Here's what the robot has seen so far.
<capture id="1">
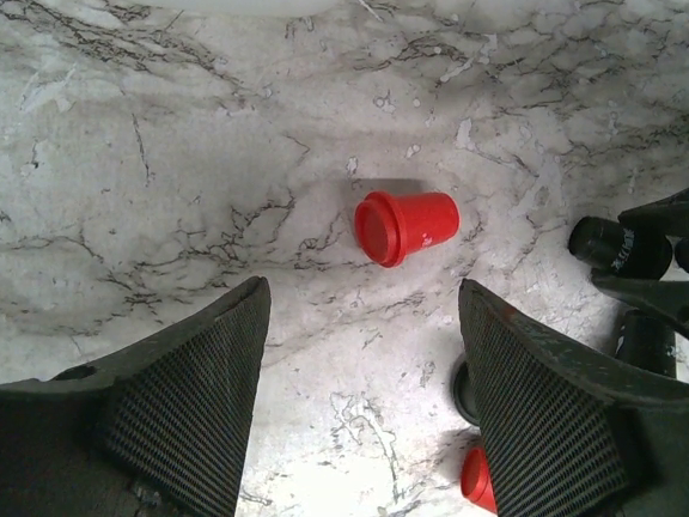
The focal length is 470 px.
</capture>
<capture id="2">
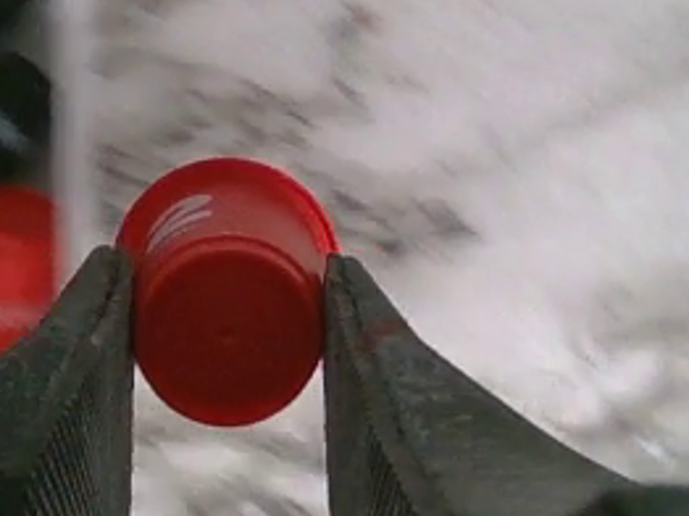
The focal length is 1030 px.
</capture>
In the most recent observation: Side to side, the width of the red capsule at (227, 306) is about 2.3 centimeters.
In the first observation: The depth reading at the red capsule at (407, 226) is 20.9 centimeters.
